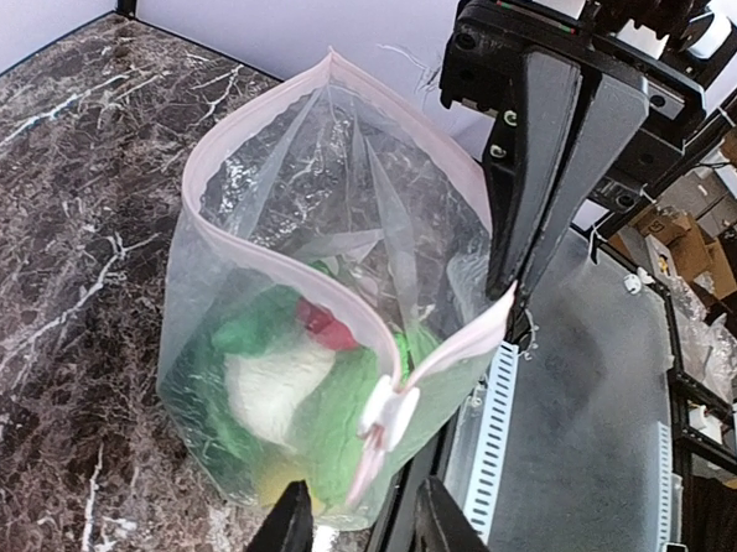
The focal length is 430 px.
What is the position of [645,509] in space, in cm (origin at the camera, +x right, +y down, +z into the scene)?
(40.7, 34.0, 46.4)

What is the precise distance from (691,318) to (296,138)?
1.257 metres

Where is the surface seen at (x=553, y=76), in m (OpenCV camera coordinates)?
(0.058, -0.062, 0.114)

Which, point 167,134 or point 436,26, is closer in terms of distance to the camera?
point 167,134

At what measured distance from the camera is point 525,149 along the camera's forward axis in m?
0.116

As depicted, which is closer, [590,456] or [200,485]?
[200,485]

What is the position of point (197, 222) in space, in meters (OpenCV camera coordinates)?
(-0.056, -0.018, 0.131)

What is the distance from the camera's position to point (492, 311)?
0.366 ft

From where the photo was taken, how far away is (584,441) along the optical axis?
48.3 cm

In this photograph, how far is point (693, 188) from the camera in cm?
332.1

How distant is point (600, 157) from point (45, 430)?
402mm

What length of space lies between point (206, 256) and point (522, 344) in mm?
474

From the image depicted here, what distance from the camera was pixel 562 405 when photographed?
49.9 centimetres

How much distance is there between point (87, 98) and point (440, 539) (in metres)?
0.621

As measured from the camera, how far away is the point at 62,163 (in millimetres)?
390

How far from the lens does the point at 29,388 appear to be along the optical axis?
272 millimetres

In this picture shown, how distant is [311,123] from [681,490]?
76.8cm

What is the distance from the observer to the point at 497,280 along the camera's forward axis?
0.391 ft

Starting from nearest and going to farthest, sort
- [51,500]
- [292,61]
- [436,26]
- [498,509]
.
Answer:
[51,500]
[498,509]
[436,26]
[292,61]

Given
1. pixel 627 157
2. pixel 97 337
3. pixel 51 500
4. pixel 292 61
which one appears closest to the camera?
pixel 627 157

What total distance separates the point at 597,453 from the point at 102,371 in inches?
23.00

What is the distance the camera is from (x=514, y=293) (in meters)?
0.118

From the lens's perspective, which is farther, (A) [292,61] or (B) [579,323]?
(A) [292,61]
